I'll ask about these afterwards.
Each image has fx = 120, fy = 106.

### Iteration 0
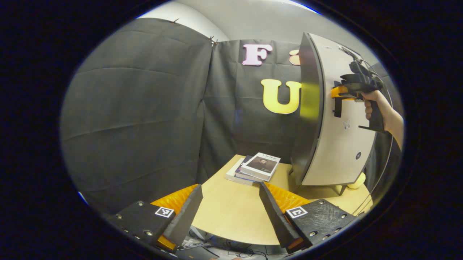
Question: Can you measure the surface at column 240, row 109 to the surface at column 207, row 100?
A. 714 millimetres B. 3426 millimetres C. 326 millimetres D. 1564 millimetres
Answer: C

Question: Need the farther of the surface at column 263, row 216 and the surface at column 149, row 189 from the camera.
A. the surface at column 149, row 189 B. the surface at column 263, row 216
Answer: A

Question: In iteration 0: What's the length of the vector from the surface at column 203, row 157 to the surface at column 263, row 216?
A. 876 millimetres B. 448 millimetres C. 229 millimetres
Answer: A


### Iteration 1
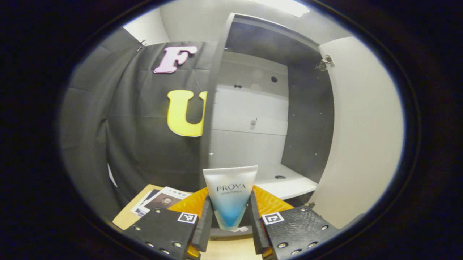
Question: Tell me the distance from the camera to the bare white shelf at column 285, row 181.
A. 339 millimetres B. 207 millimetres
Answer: A

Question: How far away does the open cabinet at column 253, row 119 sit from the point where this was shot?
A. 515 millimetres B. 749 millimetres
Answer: A

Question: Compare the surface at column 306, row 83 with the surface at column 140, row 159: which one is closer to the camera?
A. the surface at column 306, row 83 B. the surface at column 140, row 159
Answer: A

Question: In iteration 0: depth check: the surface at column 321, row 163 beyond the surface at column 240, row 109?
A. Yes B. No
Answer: B

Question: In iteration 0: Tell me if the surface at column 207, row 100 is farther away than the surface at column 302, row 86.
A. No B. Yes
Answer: B

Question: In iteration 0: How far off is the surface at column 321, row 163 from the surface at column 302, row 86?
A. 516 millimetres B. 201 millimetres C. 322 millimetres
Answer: A

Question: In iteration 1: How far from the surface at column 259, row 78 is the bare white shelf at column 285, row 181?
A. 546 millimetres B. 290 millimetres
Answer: A

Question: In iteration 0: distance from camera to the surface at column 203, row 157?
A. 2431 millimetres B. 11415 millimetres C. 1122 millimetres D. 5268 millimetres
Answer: C

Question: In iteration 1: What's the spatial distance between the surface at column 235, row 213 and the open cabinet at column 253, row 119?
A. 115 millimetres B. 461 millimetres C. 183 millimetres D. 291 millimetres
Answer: B

